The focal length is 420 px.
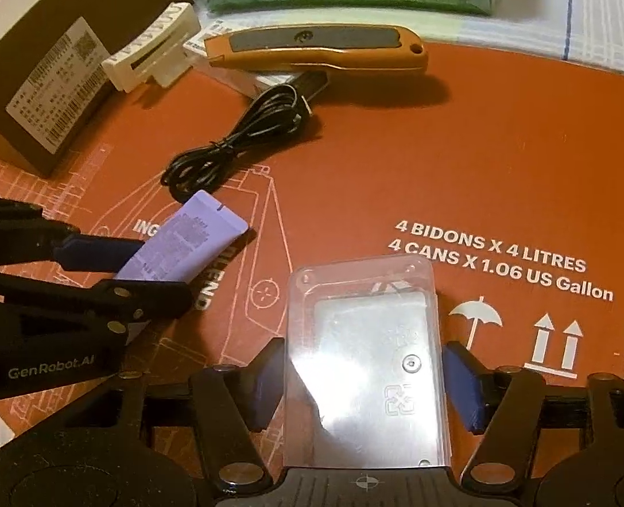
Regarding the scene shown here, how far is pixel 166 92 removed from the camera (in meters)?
0.32

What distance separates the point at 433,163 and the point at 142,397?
7.22 inches

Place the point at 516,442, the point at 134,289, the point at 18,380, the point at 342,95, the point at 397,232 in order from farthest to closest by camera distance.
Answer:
the point at 342,95, the point at 397,232, the point at 134,289, the point at 18,380, the point at 516,442

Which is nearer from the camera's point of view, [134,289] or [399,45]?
[134,289]

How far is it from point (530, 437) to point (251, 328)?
0.15m

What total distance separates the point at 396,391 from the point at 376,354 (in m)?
0.01

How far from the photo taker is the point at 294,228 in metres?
0.22

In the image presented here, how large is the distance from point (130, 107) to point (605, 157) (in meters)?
0.35

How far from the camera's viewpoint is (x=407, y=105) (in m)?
0.24

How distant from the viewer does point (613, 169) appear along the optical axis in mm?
183

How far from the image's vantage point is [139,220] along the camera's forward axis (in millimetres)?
256

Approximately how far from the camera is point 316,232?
0.707 ft

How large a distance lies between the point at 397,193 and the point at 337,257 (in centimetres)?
4.5

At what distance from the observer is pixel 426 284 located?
0.14 m

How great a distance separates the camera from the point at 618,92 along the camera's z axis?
20.4 centimetres

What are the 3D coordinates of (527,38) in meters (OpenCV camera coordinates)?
(0.143, -0.148, 0.240)

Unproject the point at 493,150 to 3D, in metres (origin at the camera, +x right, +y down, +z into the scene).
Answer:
(0.095, -0.055, 0.209)

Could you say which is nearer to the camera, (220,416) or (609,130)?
(220,416)

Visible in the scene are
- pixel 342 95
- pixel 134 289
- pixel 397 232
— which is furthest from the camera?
pixel 342 95

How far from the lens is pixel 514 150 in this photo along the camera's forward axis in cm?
20.5

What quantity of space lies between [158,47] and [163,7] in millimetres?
96

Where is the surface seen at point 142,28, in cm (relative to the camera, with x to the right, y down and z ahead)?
(-16.8, -21.1, 34.8)

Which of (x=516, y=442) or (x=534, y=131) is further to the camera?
(x=534, y=131)
